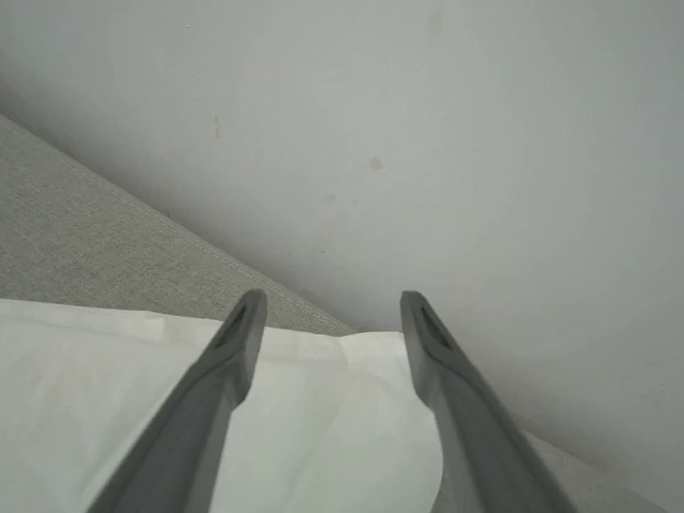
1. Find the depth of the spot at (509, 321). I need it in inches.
Somewhere near 11.3 inches.
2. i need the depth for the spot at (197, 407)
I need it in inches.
Close to 2.7 inches.
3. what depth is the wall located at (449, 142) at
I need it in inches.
Looks like 8.1 inches.
